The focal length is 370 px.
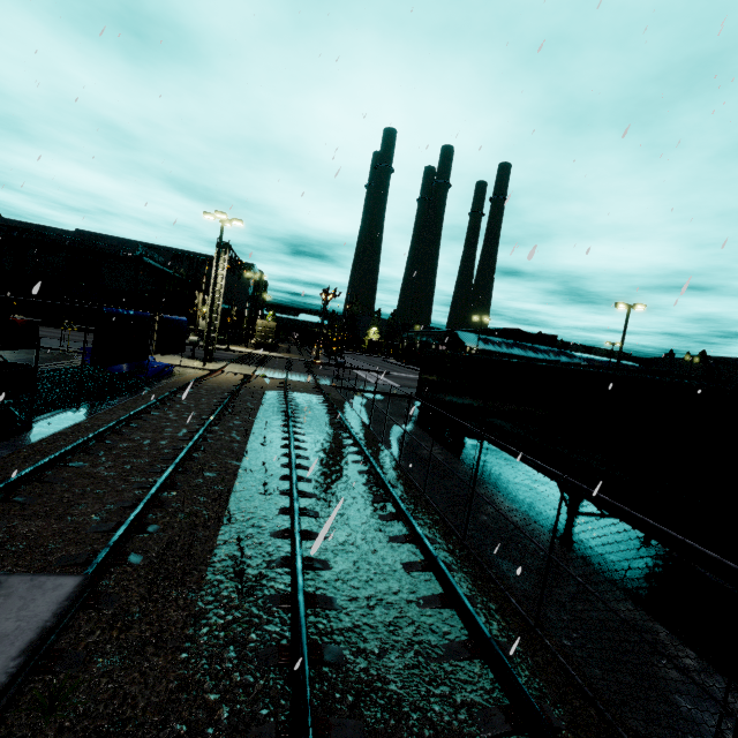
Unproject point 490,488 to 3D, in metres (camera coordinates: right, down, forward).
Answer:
(3.68, 3.61, 11.17)

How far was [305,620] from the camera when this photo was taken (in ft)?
13.0

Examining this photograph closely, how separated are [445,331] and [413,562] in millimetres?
64106

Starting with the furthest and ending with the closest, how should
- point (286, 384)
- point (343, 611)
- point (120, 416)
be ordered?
point (286, 384) > point (120, 416) > point (343, 611)

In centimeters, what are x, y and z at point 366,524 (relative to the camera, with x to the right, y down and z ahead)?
(-5, 284, 677)

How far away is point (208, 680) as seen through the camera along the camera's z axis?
11.3 ft

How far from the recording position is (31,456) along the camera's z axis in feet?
24.1

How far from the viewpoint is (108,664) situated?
11.1ft

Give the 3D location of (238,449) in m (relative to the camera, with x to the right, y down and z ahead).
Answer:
(-3.50, 2.14, 9.86)

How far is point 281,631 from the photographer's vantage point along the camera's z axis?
4.03 metres

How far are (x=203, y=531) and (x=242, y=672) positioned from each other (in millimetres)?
2720

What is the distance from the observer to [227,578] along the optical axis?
4848 mm

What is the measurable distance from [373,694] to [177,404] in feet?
39.8

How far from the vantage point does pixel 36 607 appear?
2.09 m

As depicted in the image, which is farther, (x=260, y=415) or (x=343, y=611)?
(x=260, y=415)

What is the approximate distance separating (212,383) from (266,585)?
15.6 metres

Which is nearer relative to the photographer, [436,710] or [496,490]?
[436,710]

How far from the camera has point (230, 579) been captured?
15.9ft

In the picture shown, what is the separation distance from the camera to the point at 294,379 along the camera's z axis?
25.4 meters

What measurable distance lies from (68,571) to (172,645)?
1.74 metres

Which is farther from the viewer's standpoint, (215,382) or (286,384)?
(286,384)

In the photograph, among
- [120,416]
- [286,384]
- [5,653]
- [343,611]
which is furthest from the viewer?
[286,384]

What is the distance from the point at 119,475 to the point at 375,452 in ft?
21.6
